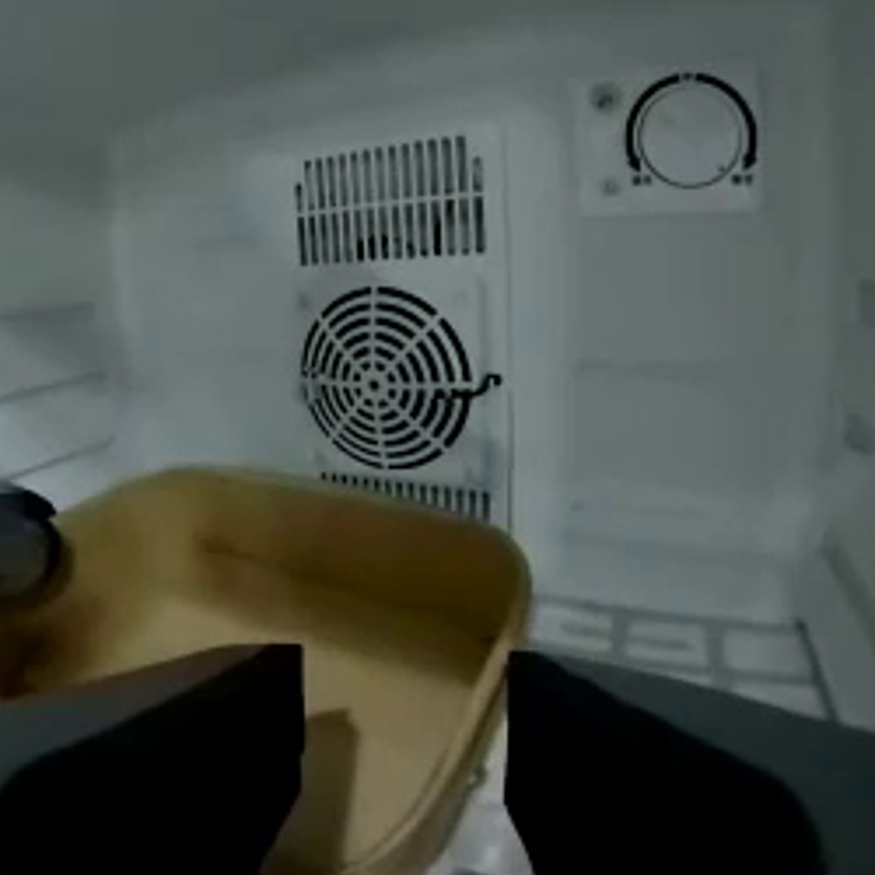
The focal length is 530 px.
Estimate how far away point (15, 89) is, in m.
0.176
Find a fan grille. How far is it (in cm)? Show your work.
Position in the image: (393, 386)
Opposite edges: (321, 312), (452, 443)
Span in pixels = sqrt((452 - 321)^2 + (443 - 312)^2) = 185 px
Real span: about 8.0 cm
Depth = focal length * real span / span in pixels = 530 * 8.0 / 185 = 22.9 cm
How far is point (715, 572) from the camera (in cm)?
18.5
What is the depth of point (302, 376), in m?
0.244
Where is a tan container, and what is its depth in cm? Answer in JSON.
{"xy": [400, 603], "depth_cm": 15.0}
